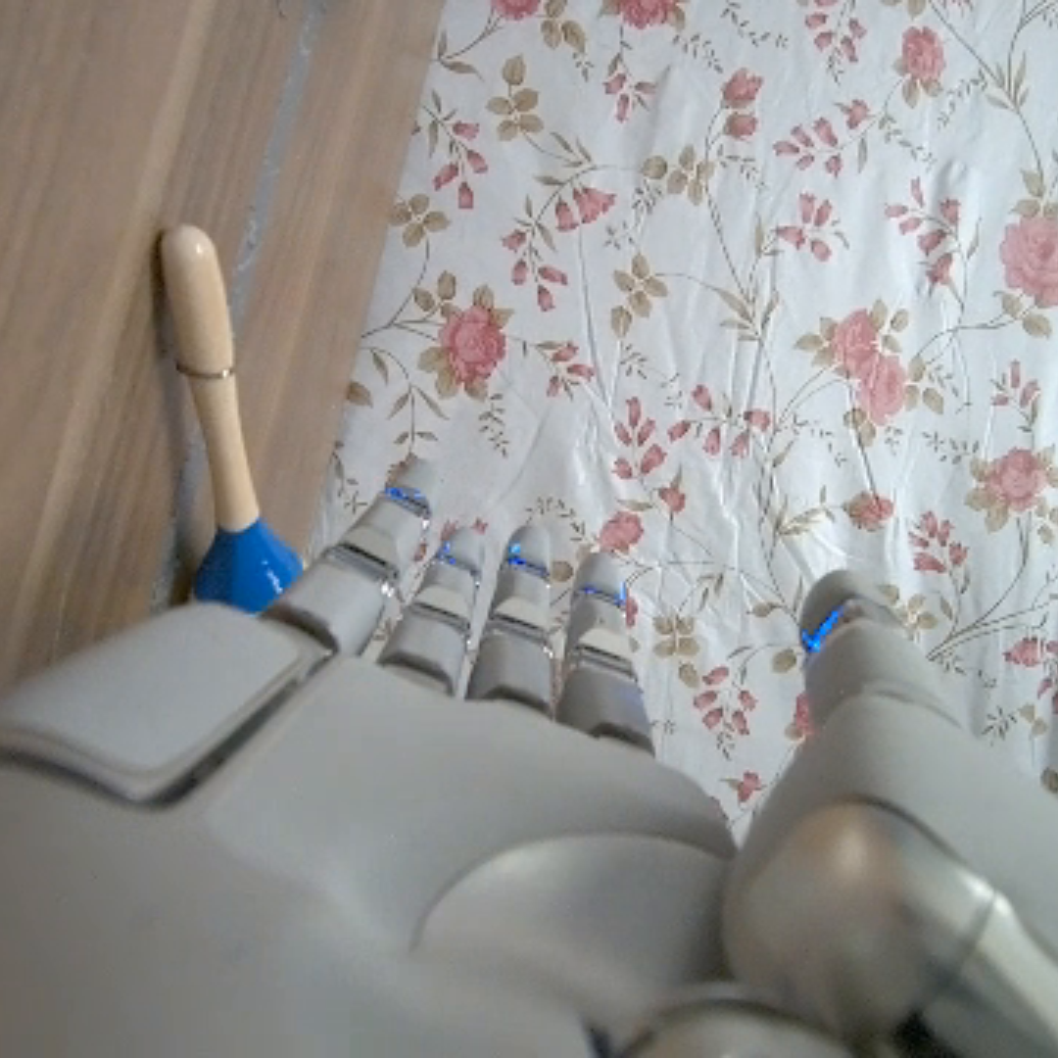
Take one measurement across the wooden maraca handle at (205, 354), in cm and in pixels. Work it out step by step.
True size ~ 10.4 cm
Edge pixels: (186, 226), (233, 531)
Apparent size = sqrt((233 - 186)**2 + (531 - 226)**2) = 309 px
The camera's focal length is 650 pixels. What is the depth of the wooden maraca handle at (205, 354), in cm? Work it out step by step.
Distance = focal length * true size / apparent size = 650 * 10.4 / 309 = 21.9 cm
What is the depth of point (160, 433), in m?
0.227
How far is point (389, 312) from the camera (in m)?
0.546
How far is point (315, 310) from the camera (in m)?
0.380
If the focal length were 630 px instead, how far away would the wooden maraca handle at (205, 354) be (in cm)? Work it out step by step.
Distance = focal length * true size / apparent size = 630 * 10.4 / 309 = 21.2 cm
